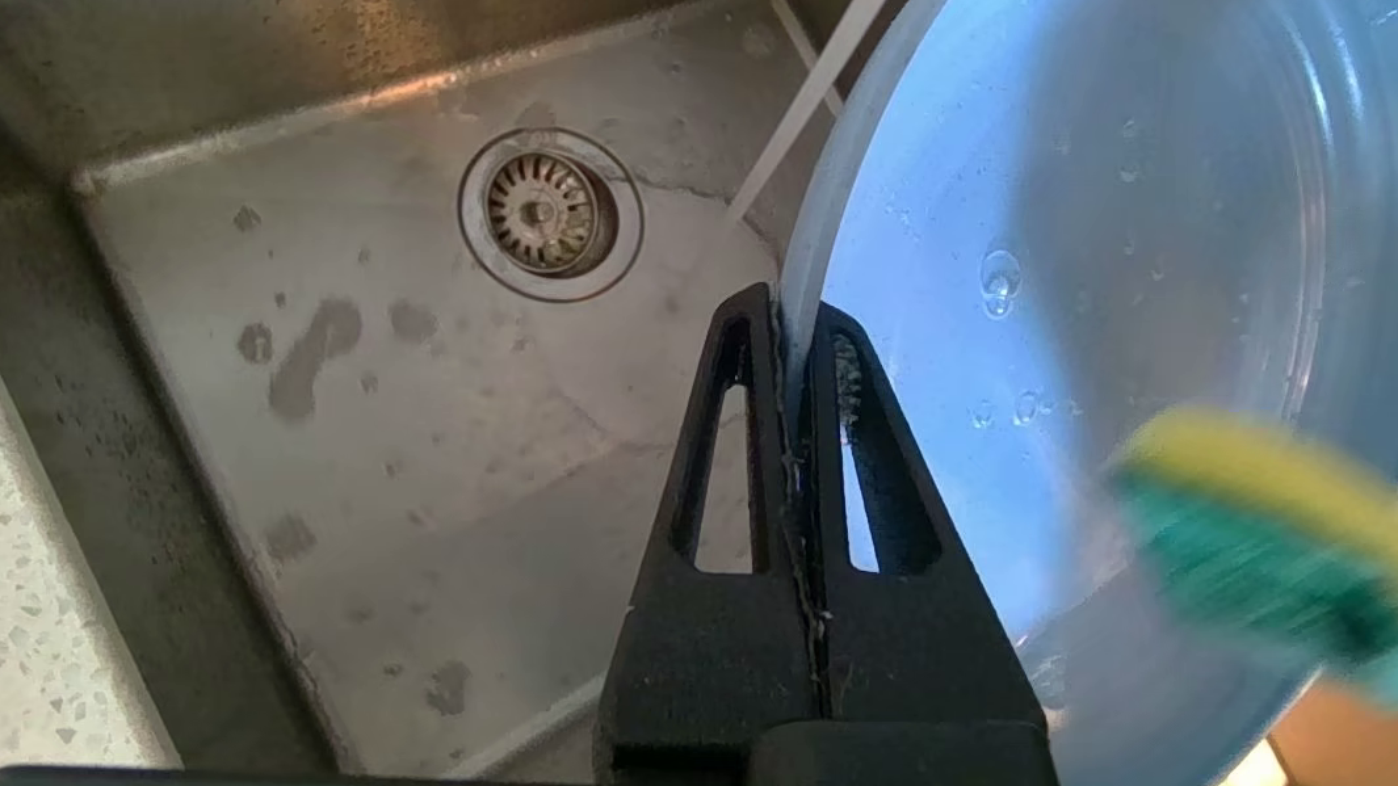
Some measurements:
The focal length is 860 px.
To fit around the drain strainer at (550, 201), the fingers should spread 11.5 cm.
